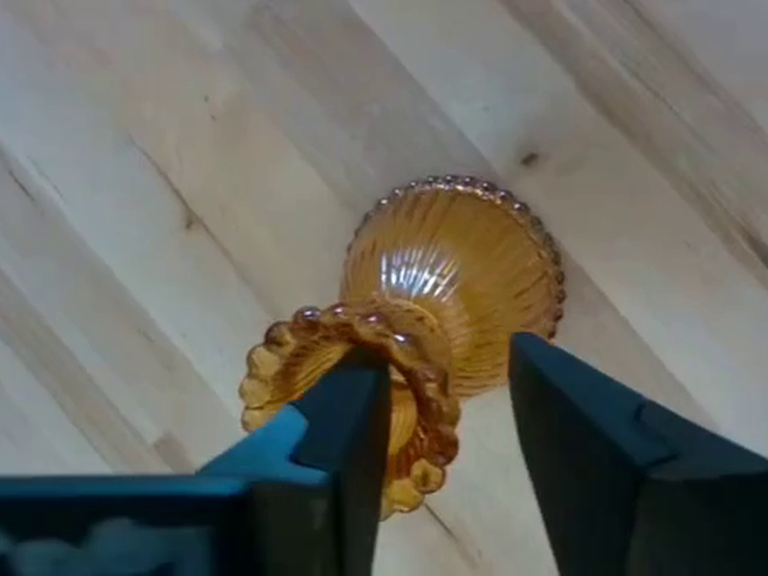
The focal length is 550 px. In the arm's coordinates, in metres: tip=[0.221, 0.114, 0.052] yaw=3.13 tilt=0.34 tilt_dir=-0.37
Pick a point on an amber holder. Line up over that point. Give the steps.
Amber holder: pixel (455, 278)
Going straight down, the gripper lands at: (461, 361)
Error right in the picture ≈ -0.007 m
Error up in the picture ≈ 0.010 m
Picture right, in the arm's axes = (cos(yaw), sin(yaw)) = (cos(3.13), sin(3.13)) = (-1.000, 0.012)
Picture up, in the arm's axes = (-sin(yaw), cos(yaw)) = (-0.012, -1.000)
Move = error right · picture right + error up · picture up = -0.007 · (-1.000, 0.012) + 0.010 · (-0.012, -1.000) = (0.007, -0.010) m
Target = tip + move = (0.221, 0.114) + (0.007, -0.010) = (0.228, 0.104) m
Distance to move = √(0.007² + (-0.010)²) = 0.012 m
Already lined up (within 0.02 m)? 0.012 < 0.02, so yes
